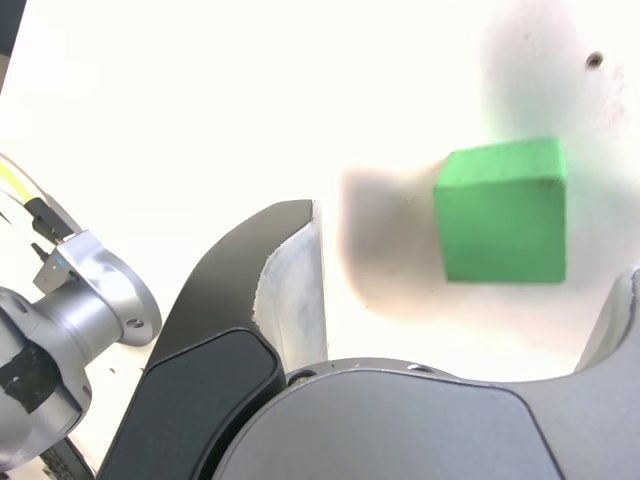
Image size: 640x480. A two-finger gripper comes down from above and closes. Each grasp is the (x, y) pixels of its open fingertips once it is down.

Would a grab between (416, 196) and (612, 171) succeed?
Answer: Yes

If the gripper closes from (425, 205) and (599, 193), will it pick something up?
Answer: Yes

